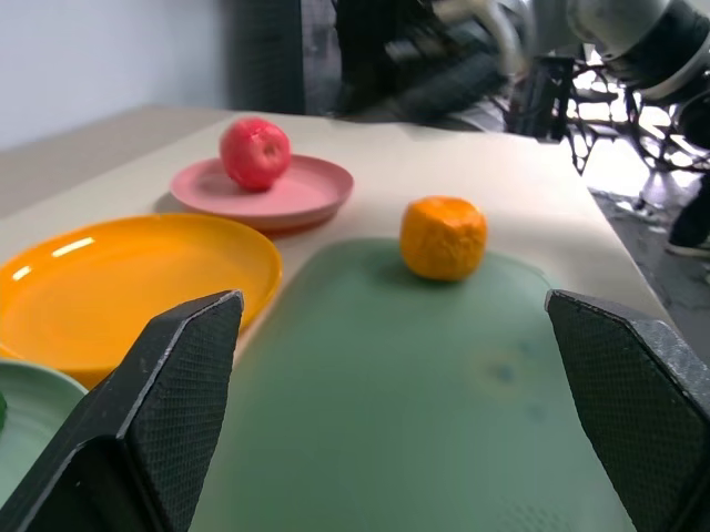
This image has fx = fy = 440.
camera range to pixel [214, 386]:
8.3 centimeters.
viewer distance to pixel [671, 376]:
6.3 centimeters.
Euclidean pixel [214, 386]–pixel [569, 222]:
44.9 centimeters.
pixel [229, 370] depth value:
9.1 centimeters.
sensor-to-pixel [260, 131] distance:
45.8 centimeters.
pixel [589, 273] depth from viewpoint:
36.2 centimeters.
d_depth(pixel [569, 222], pixel [230, 359]):
35.8 centimeters.
